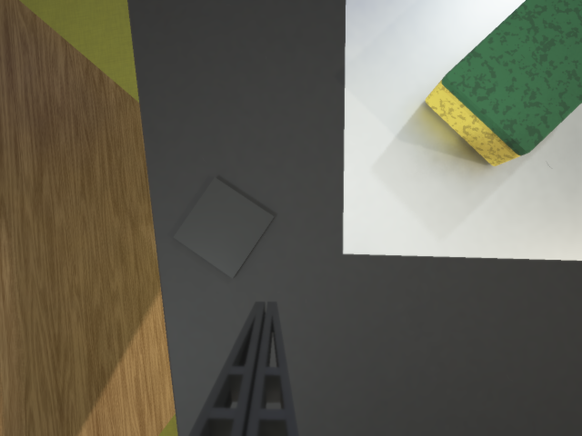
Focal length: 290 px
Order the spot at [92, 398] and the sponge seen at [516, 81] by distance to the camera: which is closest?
the sponge seen at [516, 81]
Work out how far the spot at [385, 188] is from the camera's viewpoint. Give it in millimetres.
approx. 189 mm
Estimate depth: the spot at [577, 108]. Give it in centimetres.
approx. 18.8 cm
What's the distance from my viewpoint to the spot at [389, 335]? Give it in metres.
approx. 0.181 m
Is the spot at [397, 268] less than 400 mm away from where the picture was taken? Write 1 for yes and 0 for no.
1
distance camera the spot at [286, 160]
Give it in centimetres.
approx. 19.4 cm
